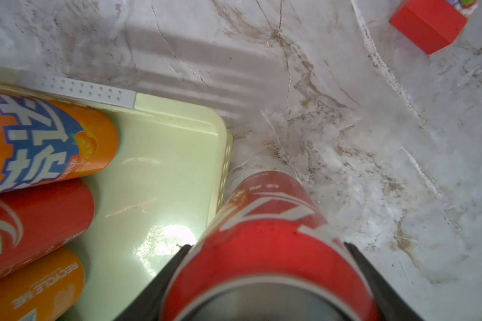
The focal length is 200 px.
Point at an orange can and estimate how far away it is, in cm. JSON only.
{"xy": [49, 141], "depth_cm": 14.1}
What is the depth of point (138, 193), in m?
0.216
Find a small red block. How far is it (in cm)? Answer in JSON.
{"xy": [427, 19], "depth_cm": 19.6}
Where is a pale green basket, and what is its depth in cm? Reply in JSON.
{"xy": [158, 189], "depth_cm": 21.6}
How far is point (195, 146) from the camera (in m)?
0.216
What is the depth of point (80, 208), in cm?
19.2
